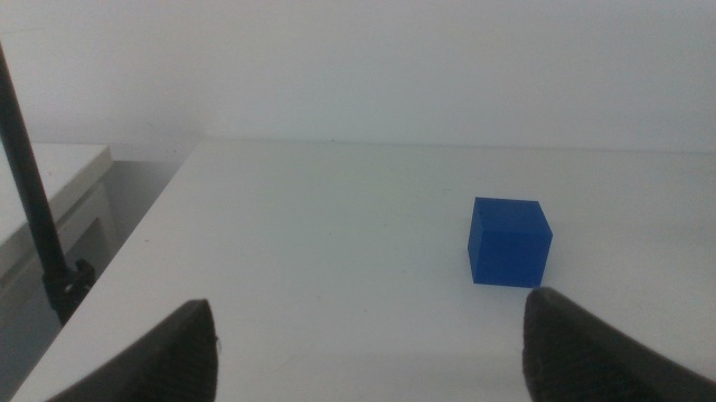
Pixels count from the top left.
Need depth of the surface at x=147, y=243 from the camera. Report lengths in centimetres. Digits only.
43.8

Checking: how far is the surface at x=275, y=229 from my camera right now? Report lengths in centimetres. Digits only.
46.0

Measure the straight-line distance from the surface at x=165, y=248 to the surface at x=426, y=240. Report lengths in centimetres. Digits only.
22.5

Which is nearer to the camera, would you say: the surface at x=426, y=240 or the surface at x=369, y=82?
surface at x=426, y=240

